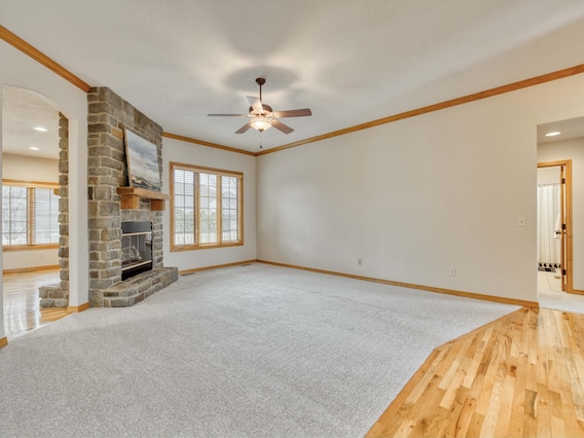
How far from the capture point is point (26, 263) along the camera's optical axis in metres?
6.65

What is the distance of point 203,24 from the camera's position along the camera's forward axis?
2.57m

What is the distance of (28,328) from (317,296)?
355cm

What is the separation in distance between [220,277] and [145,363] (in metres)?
3.39

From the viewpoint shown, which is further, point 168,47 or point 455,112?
point 455,112

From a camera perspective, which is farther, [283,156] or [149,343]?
[283,156]

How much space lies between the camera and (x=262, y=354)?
2516mm

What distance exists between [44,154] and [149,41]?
20.4 ft

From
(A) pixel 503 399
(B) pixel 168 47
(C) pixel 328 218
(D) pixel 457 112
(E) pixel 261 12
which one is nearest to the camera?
(A) pixel 503 399

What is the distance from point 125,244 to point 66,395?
2896mm

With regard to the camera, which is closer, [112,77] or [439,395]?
[439,395]

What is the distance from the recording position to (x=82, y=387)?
199 cm

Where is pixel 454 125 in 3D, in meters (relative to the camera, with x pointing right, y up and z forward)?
(2.48, 1.42, 4.43)

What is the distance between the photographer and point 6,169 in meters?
6.55

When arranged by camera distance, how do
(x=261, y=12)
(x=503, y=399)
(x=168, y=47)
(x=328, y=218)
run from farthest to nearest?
(x=328, y=218)
(x=168, y=47)
(x=261, y=12)
(x=503, y=399)

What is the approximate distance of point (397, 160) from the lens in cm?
508

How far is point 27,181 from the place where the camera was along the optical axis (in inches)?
267

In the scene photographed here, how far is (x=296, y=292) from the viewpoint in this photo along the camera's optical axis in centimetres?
459

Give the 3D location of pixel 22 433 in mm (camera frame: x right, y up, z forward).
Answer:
(-1527, -1211, 1562)

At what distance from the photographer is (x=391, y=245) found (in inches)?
203

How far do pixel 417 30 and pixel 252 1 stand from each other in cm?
157

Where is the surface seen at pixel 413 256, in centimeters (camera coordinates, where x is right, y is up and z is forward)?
(205, -64, 488)

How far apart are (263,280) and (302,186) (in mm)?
2377
